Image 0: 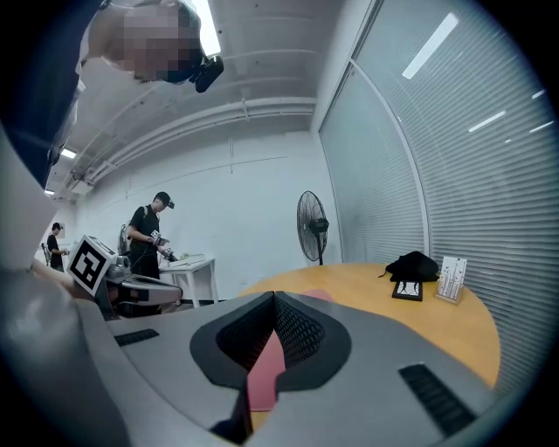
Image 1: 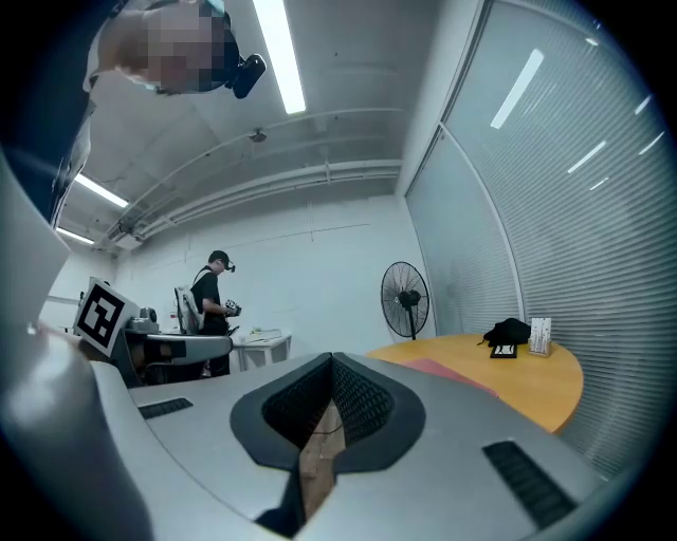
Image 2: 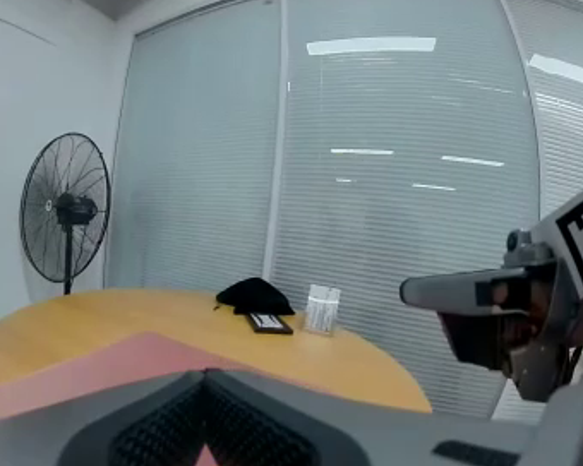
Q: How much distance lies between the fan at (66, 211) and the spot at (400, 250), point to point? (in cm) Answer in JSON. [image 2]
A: {"result_cm": 148}
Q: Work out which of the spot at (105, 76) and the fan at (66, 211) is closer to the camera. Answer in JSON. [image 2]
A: {"result": "fan at (66, 211)"}
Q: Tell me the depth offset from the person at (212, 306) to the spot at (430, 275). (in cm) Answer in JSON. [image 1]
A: {"result_cm": 52}
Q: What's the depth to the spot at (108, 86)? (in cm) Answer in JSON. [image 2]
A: {"result_cm": 134}
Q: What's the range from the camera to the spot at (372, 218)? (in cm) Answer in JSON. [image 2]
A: {"result_cm": 105}
